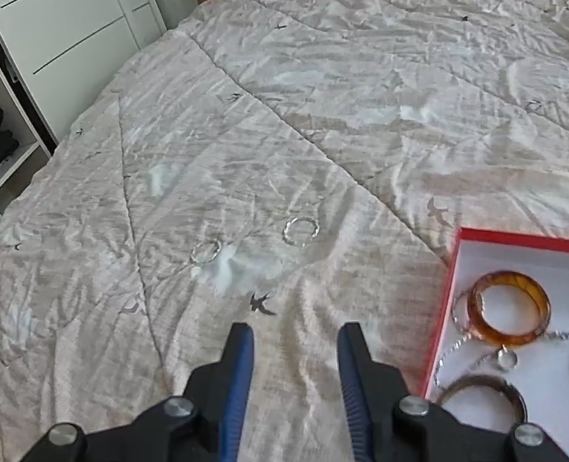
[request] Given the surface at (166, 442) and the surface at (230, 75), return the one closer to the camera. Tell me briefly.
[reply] The surface at (166, 442), it seems.
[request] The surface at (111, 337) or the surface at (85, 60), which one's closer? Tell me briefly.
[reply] The surface at (111, 337).
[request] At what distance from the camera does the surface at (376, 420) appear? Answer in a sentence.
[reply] It's roughly 2.9 in from the lens.
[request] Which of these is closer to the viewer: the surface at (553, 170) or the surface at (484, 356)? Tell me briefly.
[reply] Going with the surface at (484, 356).
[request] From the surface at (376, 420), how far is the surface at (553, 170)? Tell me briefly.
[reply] Looks like 16.2 in.
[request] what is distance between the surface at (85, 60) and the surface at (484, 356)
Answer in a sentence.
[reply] They're about 64.7 in apart.
